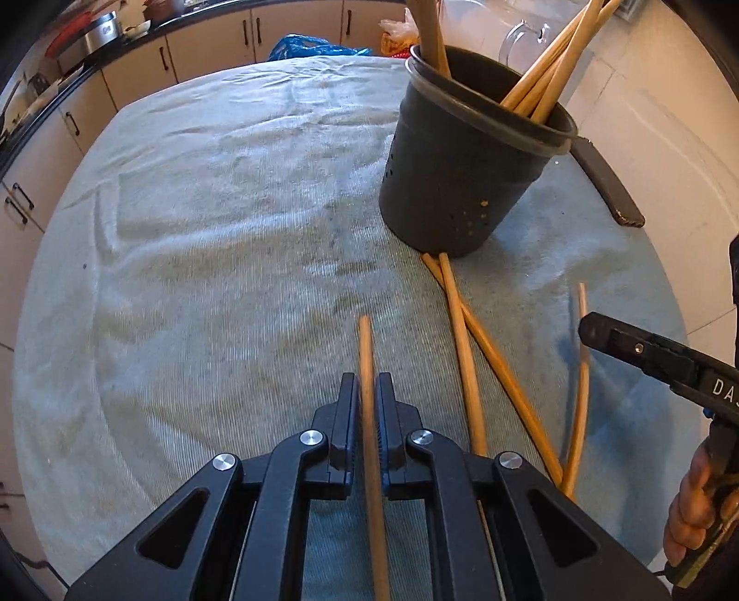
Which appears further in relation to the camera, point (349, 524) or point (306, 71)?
point (306, 71)

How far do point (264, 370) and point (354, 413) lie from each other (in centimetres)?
5.4

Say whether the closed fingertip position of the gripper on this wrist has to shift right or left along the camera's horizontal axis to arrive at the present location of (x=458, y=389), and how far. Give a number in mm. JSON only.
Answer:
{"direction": "right", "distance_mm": 46}

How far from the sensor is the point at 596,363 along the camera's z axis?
14.8 cm

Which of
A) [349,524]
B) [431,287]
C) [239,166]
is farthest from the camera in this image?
[239,166]

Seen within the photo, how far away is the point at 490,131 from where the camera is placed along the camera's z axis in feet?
0.261

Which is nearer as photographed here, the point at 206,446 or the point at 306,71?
the point at 206,446

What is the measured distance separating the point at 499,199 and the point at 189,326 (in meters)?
0.167

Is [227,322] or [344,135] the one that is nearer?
[227,322]

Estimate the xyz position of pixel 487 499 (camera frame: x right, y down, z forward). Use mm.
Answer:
(35, 55, 63)

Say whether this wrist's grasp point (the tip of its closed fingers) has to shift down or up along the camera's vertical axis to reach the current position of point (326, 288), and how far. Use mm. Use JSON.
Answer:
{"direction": "up", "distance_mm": 45}

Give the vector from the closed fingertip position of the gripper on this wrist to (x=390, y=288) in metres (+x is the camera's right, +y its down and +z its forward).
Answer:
(0.012, -0.045, 0.020)

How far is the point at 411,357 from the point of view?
137mm

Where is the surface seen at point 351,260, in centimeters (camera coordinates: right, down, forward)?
(-0.9, -2.6, 15.4)

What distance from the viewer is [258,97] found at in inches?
8.74

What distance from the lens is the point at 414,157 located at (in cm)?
11.3

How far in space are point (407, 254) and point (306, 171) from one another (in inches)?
3.68

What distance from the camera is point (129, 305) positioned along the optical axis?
0.127m

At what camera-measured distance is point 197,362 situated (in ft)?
0.402

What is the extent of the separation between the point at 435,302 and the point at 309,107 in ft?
0.715

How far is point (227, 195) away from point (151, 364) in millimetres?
118

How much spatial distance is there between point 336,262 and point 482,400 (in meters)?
0.107

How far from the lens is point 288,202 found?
6.55 inches

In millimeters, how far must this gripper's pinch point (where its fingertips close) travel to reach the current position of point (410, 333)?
33

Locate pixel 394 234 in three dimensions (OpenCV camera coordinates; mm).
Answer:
(16, -44, 164)

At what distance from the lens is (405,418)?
0.304 feet

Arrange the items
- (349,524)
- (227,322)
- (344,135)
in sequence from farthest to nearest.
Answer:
(344,135) > (227,322) > (349,524)
